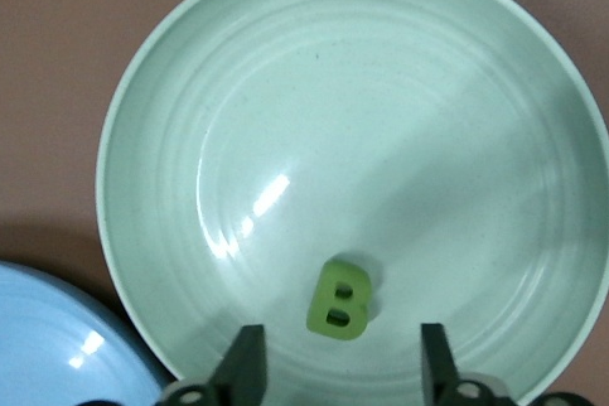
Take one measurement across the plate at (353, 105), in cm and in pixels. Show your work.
Physical size: about 19.8 cm
Edges: (121, 294), (592, 96)
Size in the image = sqrt((592 - 121)^2 + (294 - 96)^2) = 511 px
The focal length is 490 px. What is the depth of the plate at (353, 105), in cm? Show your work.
Depth = focal length * physical size / size in the image = 490 * 19.8 / 511 = 19.0 cm
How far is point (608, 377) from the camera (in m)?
0.21
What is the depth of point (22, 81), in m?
0.22
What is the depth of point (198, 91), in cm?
19.7
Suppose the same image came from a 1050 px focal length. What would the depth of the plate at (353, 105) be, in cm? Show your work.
Depth = focal length * physical size / size in the image = 1050 * 19.8 / 511 = 40.7 cm
